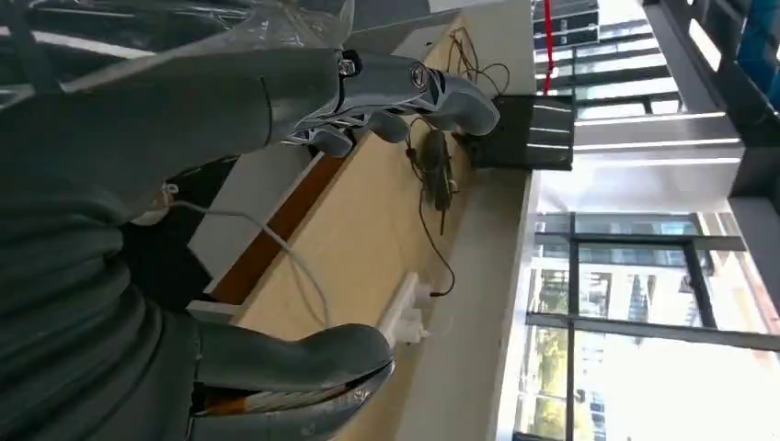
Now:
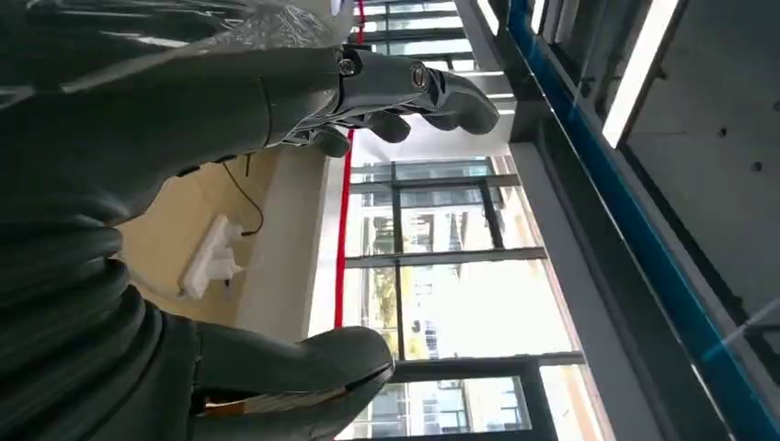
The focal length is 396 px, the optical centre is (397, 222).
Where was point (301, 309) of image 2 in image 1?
[481, 384]
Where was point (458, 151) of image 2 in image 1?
[653, 203]
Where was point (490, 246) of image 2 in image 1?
[693, 321]
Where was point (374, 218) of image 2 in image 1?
[542, 270]
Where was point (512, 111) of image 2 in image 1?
[737, 159]
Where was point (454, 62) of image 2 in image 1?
[654, 104]
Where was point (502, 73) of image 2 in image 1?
[722, 115]
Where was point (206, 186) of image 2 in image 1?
[402, 244]
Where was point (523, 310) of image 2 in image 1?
[747, 419]
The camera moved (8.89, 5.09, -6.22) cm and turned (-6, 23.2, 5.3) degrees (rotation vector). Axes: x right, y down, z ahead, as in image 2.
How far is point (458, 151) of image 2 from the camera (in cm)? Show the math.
In image 1: (653, 203)
Lens distortion: small
Without the rotation = (653, 203) rotated by (6, -23.2, -5.3) degrees = (462, 153)
Shift in x = 462 - 458 = 4 px, too small to triangulate
Estimated depth ≈ 531.0 cm
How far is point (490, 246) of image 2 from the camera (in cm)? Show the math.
In image 1: (693, 321)
Lens distortion: small
Without the rotation = (693, 321) rotated by (6, -23.2, -5.3) degrees = (494, 248)
Shift in x = 494 - 490 = 4 px, too small to triangulate
Estimated depth ≈ 490.1 cm
